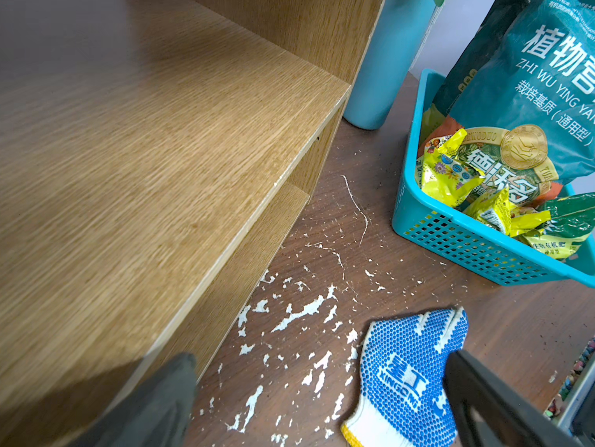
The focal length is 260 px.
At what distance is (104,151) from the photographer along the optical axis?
14.1 centimetres

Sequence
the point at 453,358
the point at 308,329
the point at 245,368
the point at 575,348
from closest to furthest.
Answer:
1. the point at 453,358
2. the point at 245,368
3. the point at 308,329
4. the point at 575,348

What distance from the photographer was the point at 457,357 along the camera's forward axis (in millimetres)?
85

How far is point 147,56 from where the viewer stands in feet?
0.623

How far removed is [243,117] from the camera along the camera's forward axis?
179mm

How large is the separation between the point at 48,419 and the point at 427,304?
0.351m

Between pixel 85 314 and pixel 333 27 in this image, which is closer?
pixel 85 314

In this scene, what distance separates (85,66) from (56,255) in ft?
0.412

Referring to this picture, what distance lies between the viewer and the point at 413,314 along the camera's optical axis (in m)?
0.322

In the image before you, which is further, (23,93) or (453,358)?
(23,93)

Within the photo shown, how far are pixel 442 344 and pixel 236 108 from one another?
310mm

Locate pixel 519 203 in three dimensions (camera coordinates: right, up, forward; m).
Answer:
(0.291, 0.025, 0.324)

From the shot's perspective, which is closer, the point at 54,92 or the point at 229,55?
the point at 54,92

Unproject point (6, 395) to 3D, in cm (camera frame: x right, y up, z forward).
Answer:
(-8.9, -4.9, 8.8)

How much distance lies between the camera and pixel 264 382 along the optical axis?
0.830 ft

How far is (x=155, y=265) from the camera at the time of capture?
4.60 inches

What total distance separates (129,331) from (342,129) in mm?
467

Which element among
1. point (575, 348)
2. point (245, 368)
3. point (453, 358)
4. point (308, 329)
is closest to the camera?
point (453, 358)

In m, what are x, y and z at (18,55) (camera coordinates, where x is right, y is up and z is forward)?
(-0.162, 0.092, 0.162)

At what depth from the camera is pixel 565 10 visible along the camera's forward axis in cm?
24.5

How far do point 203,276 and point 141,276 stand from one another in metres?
0.024

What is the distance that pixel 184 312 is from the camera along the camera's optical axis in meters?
0.113

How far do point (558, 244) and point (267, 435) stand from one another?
0.382 metres
